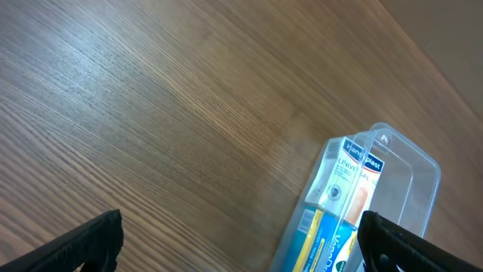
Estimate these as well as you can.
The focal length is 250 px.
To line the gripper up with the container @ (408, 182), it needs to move 20cm to the right.
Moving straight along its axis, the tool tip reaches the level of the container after 17cm.
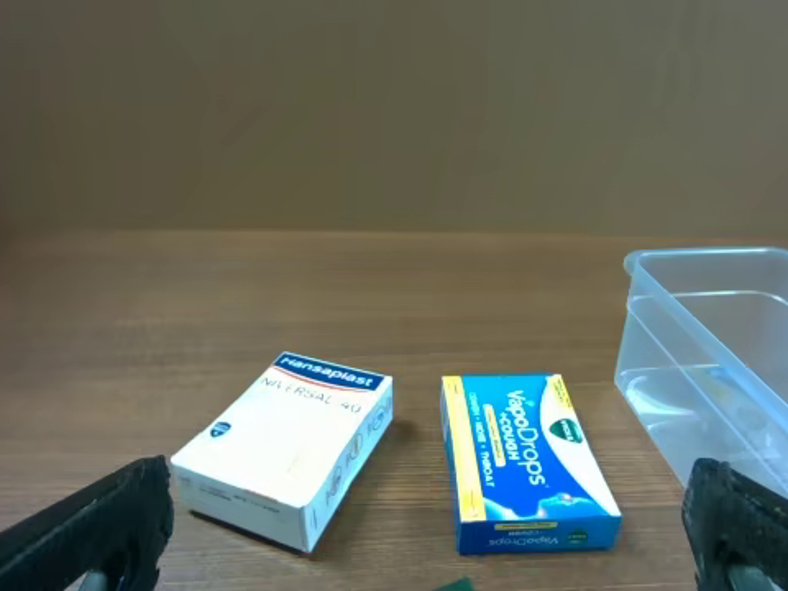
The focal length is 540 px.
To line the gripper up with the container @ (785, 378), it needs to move 25cm to the right.
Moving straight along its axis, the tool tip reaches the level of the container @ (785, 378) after 24cm.
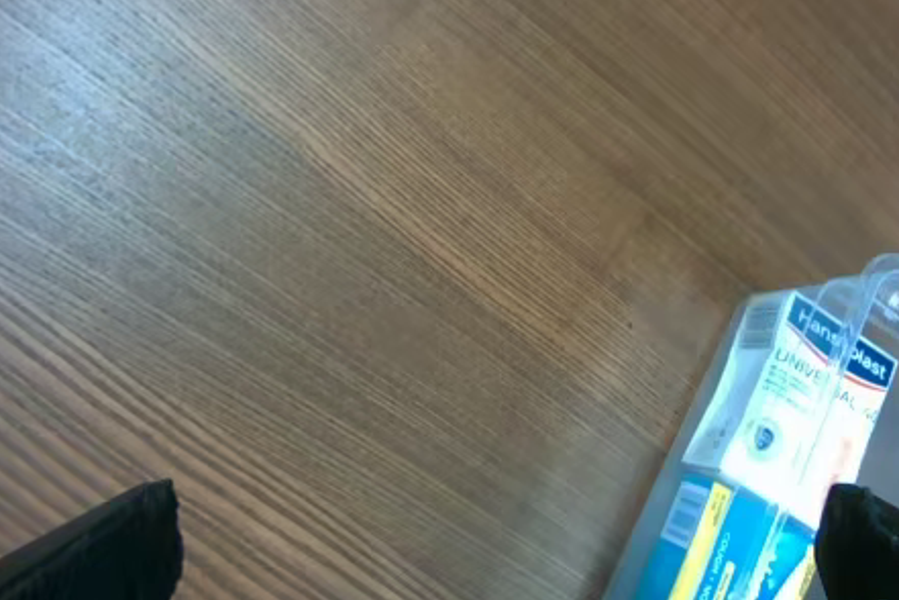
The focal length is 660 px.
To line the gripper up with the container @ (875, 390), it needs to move 20cm to the right.
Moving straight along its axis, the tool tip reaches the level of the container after 22cm.
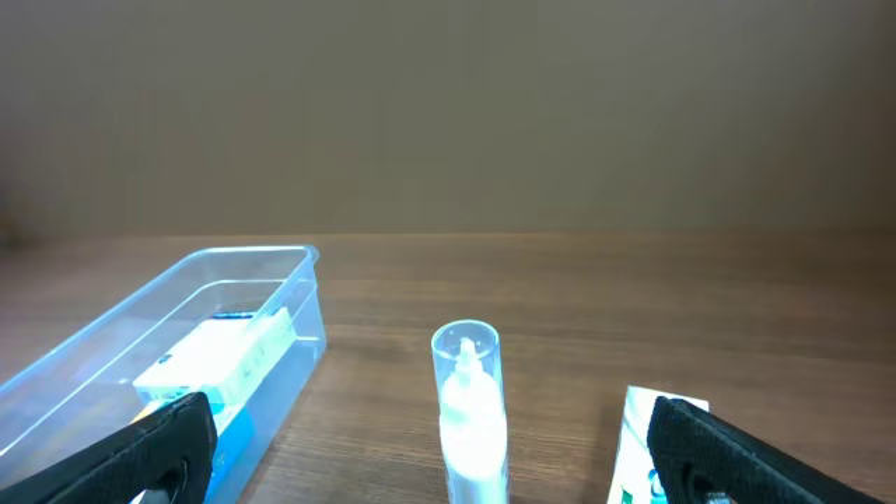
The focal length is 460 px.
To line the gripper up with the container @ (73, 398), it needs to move 25cm to the left.
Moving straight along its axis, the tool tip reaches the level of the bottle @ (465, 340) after 9cm.
